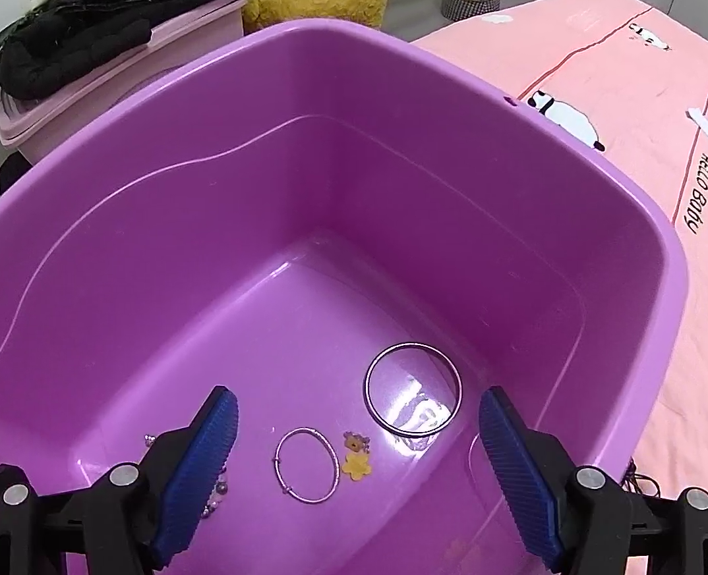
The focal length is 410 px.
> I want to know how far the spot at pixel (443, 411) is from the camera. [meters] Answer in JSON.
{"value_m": 0.275}
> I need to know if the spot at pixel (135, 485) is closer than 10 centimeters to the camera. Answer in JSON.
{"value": true}
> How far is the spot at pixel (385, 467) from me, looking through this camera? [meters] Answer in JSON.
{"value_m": 0.256}
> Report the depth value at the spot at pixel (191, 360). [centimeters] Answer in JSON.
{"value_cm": 29.0}
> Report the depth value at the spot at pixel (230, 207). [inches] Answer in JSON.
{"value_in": 10.2}
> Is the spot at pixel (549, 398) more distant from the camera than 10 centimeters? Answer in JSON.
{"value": true}
